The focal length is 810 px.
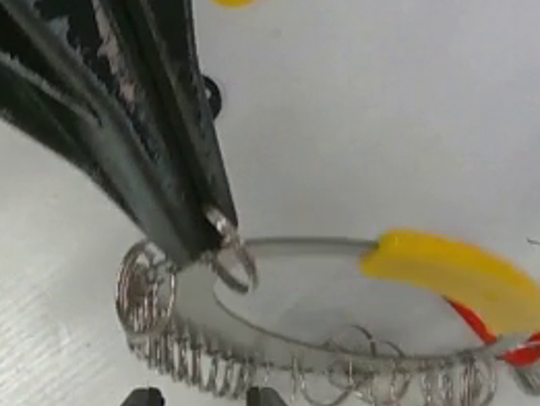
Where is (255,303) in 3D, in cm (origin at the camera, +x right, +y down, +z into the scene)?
(-0.5, 3.5, 27.8)

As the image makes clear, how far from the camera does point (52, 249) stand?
28.0 cm

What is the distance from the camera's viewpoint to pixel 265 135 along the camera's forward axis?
0.984 ft

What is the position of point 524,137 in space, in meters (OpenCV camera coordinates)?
(0.092, -0.023, 0.306)

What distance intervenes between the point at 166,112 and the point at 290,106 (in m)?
0.166

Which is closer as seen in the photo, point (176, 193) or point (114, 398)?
point (176, 193)

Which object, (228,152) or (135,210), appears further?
(228,152)

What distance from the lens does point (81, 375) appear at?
26.5cm

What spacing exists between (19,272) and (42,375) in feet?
0.123

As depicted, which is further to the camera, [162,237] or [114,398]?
[114,398]

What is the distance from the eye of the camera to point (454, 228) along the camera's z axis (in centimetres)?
29.2

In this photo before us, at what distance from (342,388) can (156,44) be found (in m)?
0.167

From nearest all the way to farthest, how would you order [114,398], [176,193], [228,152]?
[176,193] < [114,398] < [228,152]

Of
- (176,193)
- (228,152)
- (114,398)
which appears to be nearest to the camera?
(176,193)

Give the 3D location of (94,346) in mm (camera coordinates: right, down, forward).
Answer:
(-60, 49, 269)

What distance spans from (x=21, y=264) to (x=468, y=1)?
19.4 cm

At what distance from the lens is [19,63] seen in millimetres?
141

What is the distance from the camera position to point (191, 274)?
0.547ft

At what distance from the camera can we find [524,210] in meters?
0.296

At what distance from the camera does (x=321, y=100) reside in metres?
0.306

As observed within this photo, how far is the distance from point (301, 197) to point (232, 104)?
4.4 cm

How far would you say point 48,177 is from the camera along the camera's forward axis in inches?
11.38
